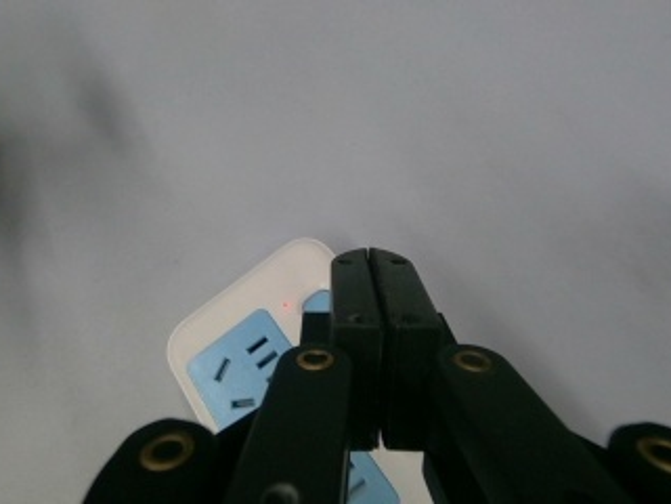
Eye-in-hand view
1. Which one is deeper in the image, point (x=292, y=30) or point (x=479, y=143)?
Point (x=292, y=30).
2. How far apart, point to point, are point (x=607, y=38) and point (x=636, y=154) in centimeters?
7 centimeters.
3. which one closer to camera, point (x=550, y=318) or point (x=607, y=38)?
Point (x=550, y=318).
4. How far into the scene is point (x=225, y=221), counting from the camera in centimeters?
21 centimeters.
